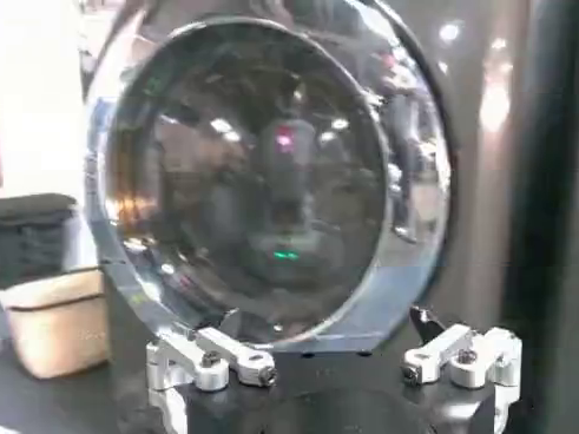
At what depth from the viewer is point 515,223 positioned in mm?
442

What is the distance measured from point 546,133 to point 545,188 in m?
0.061

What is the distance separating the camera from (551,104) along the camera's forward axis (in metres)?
0.405

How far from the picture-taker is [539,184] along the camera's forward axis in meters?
0.427

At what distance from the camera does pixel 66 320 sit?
1.012 metres

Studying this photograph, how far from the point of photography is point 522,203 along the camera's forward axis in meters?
0.436

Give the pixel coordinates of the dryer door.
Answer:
[263,177]

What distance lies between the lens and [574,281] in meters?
0.423

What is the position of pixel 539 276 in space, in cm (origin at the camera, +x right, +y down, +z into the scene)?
(29.9, 7.1, 44.2)

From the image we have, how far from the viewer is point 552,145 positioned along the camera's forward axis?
41.2 cm

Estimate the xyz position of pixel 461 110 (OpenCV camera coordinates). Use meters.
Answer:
(0.190, -0.118, 0.416)

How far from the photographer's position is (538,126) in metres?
0.414
